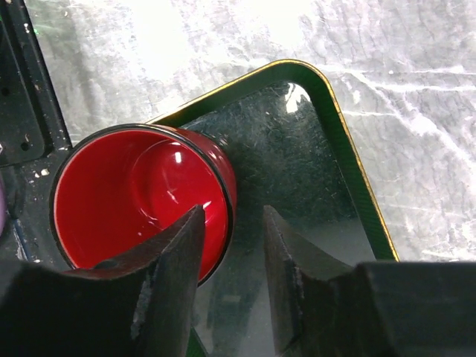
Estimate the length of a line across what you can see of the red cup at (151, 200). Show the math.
Physical size ≈ 8.6 cm
Endpoints: (54, 189), (234, 210)
Size in the image = √((234 - 54)² + (210 - 189)²) = 181 px
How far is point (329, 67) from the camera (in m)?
0.21
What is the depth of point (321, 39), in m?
0.21
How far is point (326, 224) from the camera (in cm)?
22.7
